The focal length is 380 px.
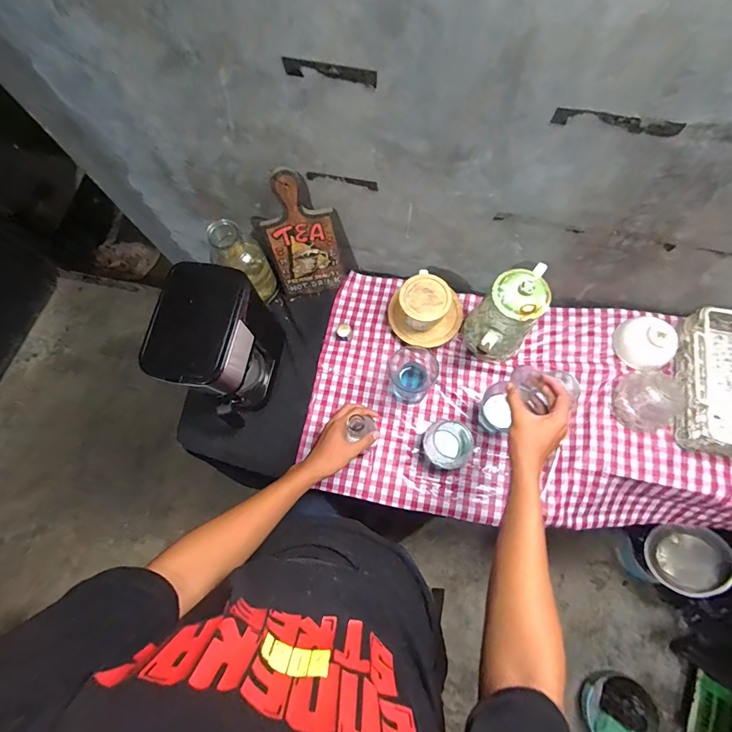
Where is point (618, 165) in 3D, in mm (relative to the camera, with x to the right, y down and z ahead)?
(340, -270, 518)

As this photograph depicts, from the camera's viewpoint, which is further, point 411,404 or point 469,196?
point 411,404

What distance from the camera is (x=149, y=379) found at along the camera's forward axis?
1.691 meters

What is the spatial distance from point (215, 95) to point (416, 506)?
0.764 metres

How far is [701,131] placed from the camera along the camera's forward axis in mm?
458

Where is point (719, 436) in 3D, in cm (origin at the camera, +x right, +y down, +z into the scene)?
(66.3, 13.3, 72.0)

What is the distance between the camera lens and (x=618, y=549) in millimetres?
1332

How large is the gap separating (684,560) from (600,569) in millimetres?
253

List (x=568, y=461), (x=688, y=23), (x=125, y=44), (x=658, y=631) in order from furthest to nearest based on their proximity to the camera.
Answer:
(x=658, y=631) > (x=568, y=461) > (x=125, y=44) > (x=688, y=23)

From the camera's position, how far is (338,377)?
830mm

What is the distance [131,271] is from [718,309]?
2431 millimetres

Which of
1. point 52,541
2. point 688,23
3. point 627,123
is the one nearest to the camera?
point 688,23

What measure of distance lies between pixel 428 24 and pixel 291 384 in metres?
0.644

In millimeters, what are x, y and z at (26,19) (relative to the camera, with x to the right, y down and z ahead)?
(-463, -473, 525)

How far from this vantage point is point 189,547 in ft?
1.361

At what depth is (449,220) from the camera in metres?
0.696

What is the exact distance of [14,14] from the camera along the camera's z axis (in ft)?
1.707

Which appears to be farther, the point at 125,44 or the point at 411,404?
the point at 411,404

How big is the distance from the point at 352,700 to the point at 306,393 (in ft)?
2.120

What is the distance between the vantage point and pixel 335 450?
1.969 feet

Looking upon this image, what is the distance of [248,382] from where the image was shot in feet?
2.528

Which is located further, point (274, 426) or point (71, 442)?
point (71, 442)

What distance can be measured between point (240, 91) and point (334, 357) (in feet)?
1.599
